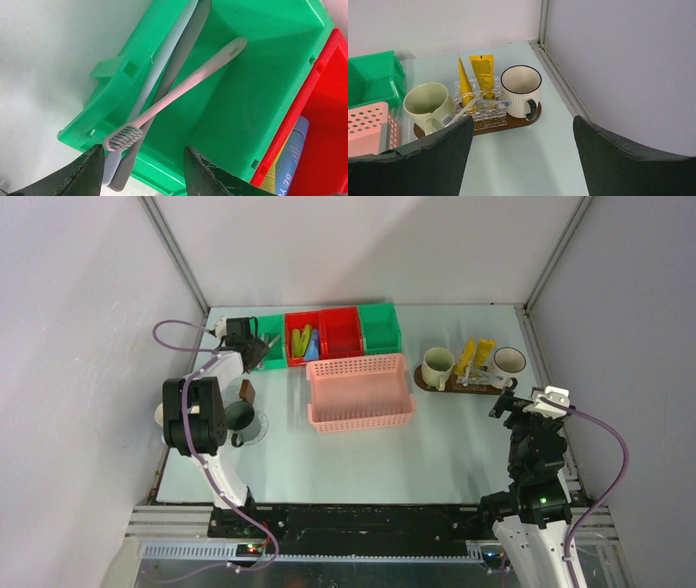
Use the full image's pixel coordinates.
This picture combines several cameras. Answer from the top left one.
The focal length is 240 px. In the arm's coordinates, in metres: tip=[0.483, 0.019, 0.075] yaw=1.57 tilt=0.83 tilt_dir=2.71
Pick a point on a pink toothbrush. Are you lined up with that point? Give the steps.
Pink toothbrush: pixel (187, 80)
Where the gripper would land, going straight down: (137, 150)
Gap right in the picture: about 0.047 m
Gap up in the picture: about 0.045 m
Picture right, in the arm's axes = (cos(yaw), sin(yaw)) = (cos(1.57), sin(1.57)) = (0.001, 1.000)
Picture up, in the arm's axes = (-sin(yaw), cos(yaw)) = (-1.000, 0.001)
Move = gap right * picture right + gap up * picture up = 0.047 * (0.001, 1.000) + 0.045 * (-1.000, 0.001) = (-0.045, 0.047) m
Target = tip + move = (0.483, 0.019) + (-0.045, 0.047) = (0.438, 0.066) m
Length of the move = sqrt((-0.045)^2 + 0.047^2) = 0.065 m
Lined up (within 0.02 m)? 0.065 >= 0.02, so no
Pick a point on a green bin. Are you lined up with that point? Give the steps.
Green bin: pixel (254, 100)
Where the gripper would land, going straight down: (137, 150)
Gap right in the picture: about 0.102 m
Gap up in the picture: about 0.029 m
Picture right, in the arm's axes = (cos(yaw), sin(yaw)) = (cos(1.57), sin(1.57)) = (0.001, 1.000)
Picture up, in the arm's axes = (-sin(yaw), cos(yaw)) = (-1.000, 0.001)
Move = gap right * picture right + gap up * picture up = 0.102 * (0.001, 1.000) + 0.029 * (-1.000, 0.001) = (-0.029, 0.102) m
Target = tip + move = (0.483, 0.019) + (-0.029, 0.102) = (0.454, 0.121) m
Length of the move = sqrt((-0.029)^2 + 0.102^2) = 0.106 m
Lined up (within 0.02 m)? 0.106 >= 0.02, so no
